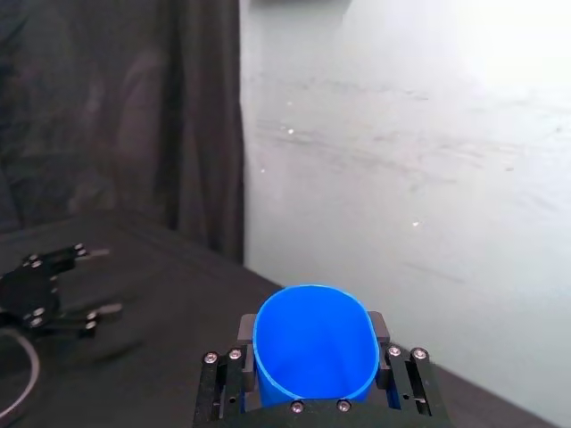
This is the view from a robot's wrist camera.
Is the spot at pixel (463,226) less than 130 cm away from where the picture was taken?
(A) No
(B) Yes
B
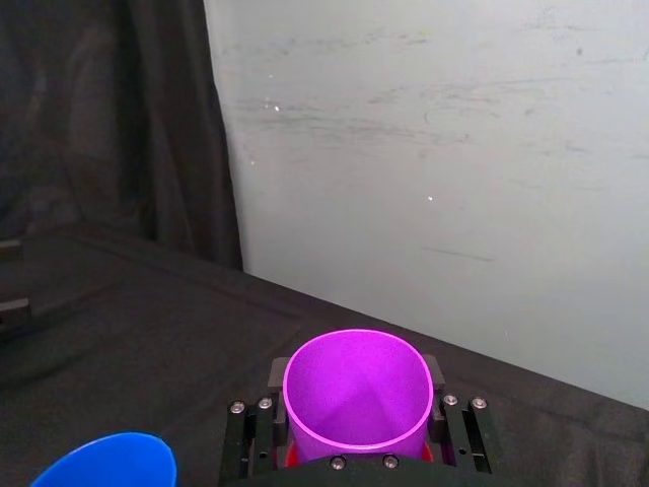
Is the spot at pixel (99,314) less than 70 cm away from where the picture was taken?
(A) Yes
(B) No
A
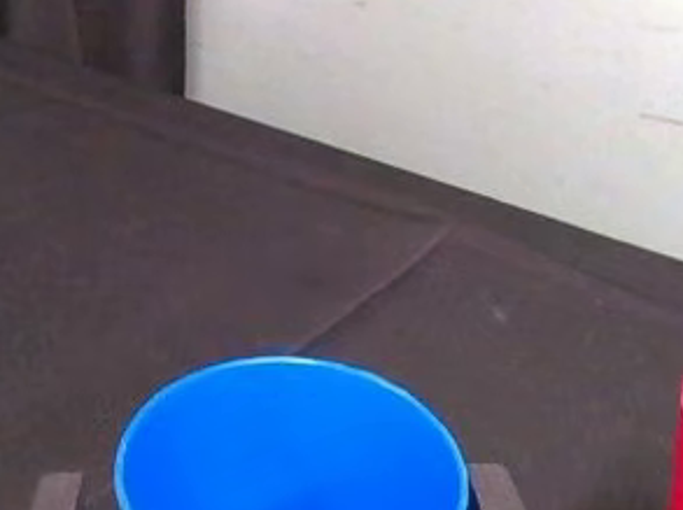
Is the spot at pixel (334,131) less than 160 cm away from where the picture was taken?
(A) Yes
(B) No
A
